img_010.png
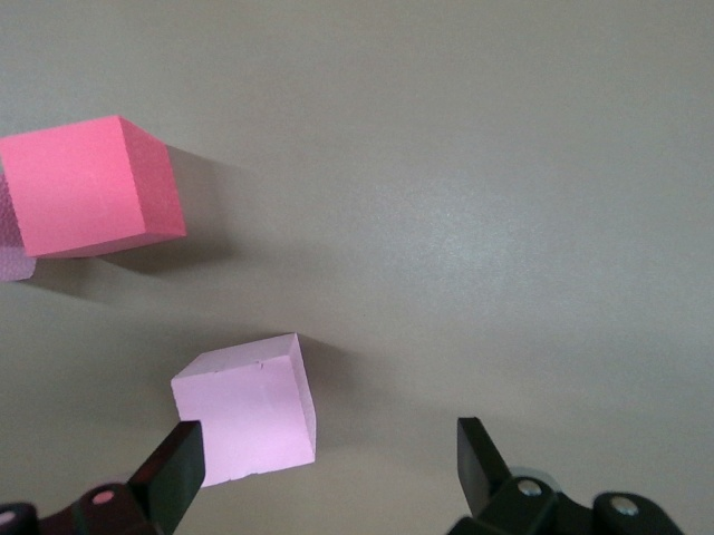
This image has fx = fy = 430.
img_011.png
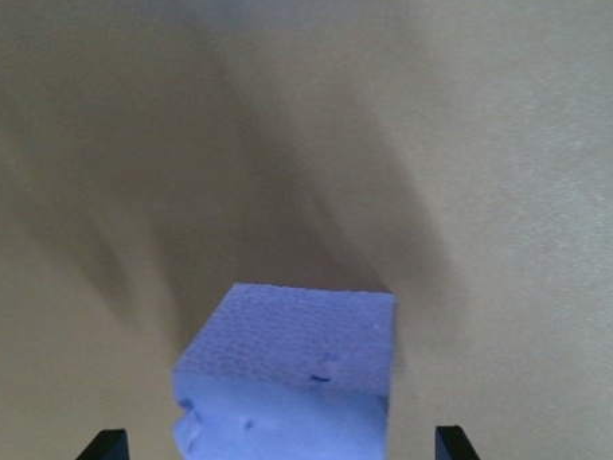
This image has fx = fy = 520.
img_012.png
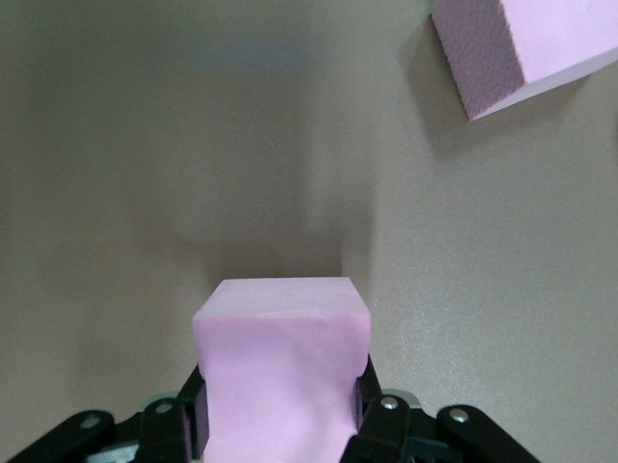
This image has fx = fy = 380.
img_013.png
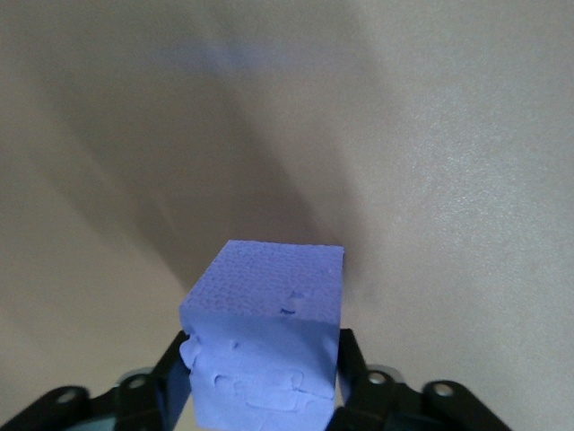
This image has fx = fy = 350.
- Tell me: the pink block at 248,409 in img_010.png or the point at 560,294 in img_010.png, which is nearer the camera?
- the pink block at 248,409 in img_010.png
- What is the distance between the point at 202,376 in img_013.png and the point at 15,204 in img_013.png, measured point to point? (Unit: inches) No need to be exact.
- 6 in
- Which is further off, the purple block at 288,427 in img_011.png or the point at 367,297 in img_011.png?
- the point at 367,297 in img_011.png
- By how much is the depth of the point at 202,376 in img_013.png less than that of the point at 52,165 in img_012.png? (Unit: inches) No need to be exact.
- 3 in
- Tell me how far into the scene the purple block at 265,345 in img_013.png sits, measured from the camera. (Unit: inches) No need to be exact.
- 5 in
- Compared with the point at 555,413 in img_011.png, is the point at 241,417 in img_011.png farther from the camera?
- no
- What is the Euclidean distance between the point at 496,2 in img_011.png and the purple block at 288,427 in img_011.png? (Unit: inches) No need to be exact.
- 5 in
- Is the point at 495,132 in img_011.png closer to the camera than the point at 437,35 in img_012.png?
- yes
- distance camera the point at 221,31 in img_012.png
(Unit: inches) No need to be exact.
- 8 in
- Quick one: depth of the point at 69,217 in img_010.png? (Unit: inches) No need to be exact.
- 8 in
